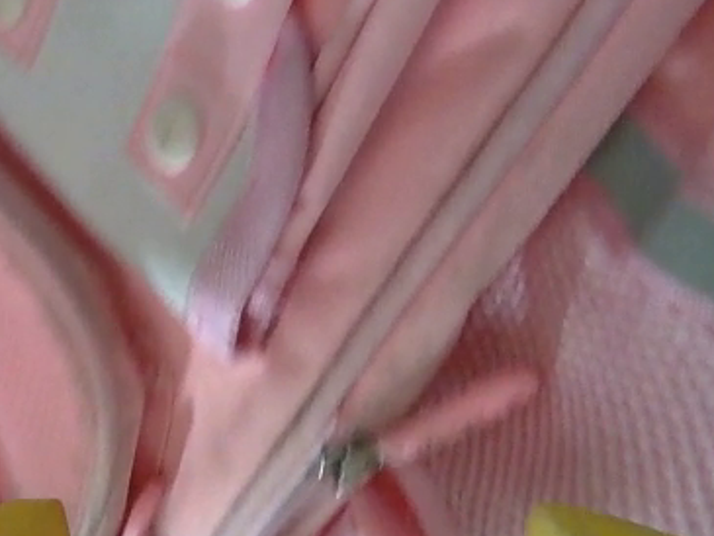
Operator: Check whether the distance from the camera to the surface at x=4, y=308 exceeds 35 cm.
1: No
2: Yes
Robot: 1: No
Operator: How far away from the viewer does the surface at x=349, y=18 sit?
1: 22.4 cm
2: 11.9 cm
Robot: 2: 11.9 cm
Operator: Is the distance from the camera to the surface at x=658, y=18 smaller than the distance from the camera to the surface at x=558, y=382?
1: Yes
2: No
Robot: 1: Yes
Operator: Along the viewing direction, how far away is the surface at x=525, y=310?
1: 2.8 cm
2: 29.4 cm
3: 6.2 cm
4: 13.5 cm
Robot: 4: 13.5 cm
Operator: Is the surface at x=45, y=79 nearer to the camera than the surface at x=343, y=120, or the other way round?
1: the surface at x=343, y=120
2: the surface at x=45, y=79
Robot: 1: the surface at x=343, y=120
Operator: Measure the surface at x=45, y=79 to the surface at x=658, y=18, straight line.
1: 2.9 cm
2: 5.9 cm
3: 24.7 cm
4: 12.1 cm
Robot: 4: 12.1 cm
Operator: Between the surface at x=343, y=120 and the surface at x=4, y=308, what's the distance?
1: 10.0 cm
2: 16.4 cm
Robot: 1: 10.0 cm
